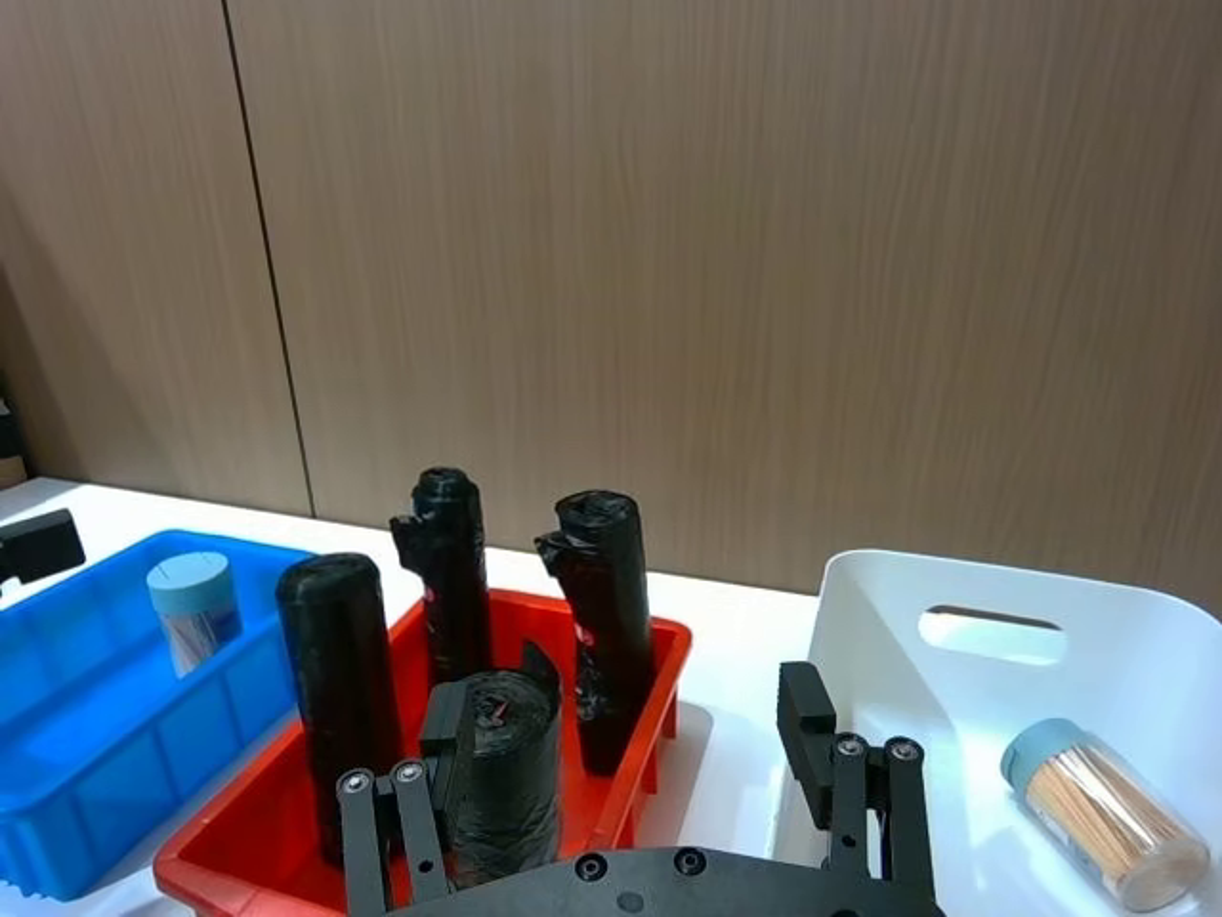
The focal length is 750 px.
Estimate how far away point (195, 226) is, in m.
0.681
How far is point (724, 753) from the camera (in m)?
0.459
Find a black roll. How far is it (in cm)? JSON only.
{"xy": [329, 597], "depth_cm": 32.5}
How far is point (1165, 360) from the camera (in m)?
0.488
